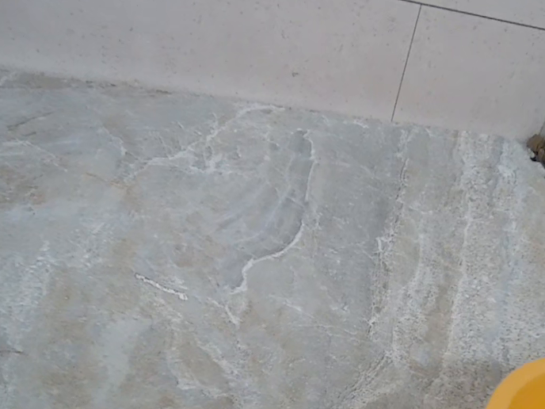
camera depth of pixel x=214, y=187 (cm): 33.2
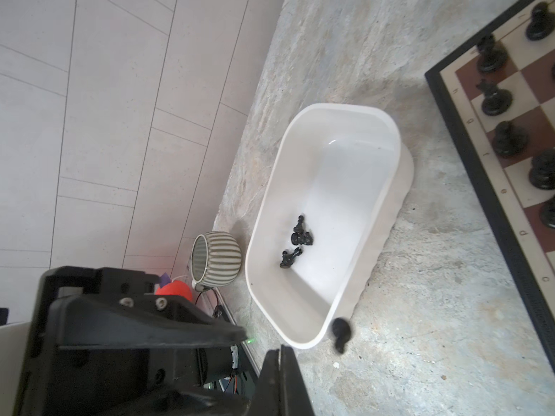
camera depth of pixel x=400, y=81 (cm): 27.8
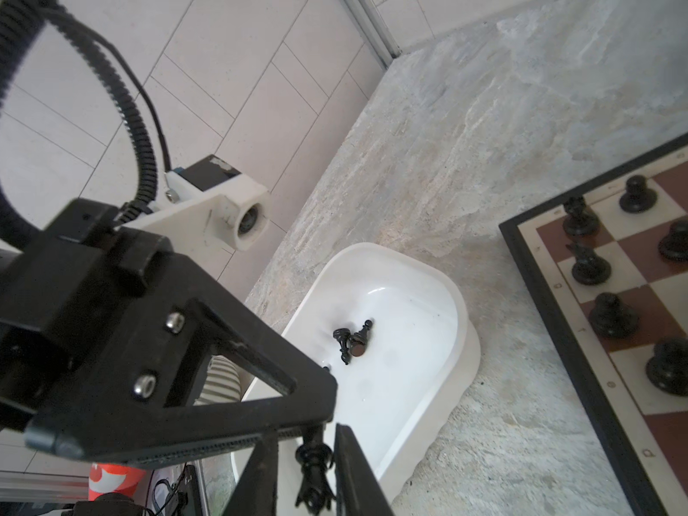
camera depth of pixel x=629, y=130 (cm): 26.0
